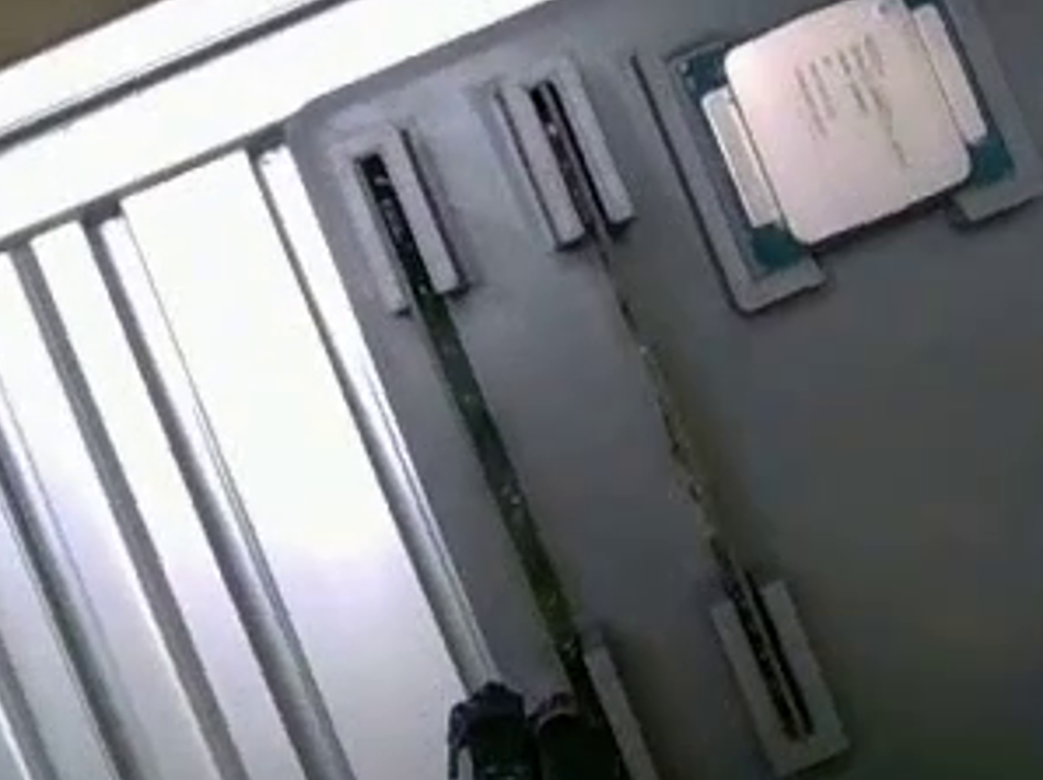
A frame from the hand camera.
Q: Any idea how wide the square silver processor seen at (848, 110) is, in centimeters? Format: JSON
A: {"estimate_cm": 3.8}
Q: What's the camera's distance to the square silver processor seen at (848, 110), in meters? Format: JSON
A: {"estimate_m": 0.266}
